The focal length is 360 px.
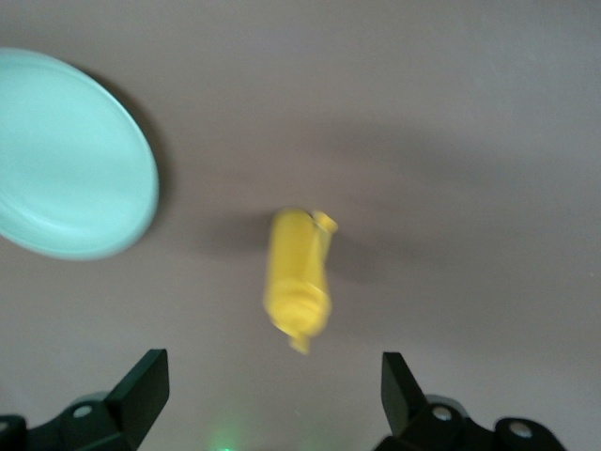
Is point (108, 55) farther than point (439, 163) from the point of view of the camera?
No

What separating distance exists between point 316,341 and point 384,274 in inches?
5.32

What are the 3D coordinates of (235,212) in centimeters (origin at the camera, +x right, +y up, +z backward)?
(-7.5, 1.6, -40.2)

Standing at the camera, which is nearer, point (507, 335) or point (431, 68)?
point (431, 68)

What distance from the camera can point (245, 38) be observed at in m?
0.326

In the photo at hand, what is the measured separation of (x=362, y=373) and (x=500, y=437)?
454 mm

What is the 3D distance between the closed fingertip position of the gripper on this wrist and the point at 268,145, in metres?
0.252

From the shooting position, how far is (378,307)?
466 mm

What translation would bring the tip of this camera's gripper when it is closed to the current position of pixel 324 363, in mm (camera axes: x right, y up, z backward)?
(41, -132, -346)

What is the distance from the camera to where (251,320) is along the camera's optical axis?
1.551 feet

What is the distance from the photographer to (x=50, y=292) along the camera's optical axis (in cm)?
44.6

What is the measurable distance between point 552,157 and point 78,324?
60.0 cm

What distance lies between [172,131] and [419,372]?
45.7cm

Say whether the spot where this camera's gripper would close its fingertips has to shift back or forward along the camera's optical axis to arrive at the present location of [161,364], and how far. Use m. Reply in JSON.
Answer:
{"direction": "back", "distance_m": 0.019}

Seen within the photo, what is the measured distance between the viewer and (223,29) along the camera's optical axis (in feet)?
1.058

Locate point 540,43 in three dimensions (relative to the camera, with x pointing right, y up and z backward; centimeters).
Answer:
(22.1, 17.0, -33.5)

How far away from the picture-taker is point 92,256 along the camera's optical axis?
400 millimetres

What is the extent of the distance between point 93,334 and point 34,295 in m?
0.086

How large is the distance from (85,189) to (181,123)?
0.420 feet

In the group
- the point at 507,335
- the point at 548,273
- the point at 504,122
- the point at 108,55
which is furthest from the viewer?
the point at 507,335

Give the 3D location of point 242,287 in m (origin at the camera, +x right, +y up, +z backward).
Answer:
(-0.074, -0.074, -0.447)

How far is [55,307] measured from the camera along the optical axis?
456 mm

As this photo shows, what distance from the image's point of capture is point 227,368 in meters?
0.511

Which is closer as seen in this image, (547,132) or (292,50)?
(292,50)

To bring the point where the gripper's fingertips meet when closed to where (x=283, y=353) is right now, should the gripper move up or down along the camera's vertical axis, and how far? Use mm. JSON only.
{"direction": "down", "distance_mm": 115}

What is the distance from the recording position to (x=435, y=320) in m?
0.478

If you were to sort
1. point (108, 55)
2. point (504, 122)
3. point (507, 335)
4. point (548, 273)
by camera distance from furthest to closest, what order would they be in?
point (507, 335), point (548, 273), point (504, 122), point (108, 55)
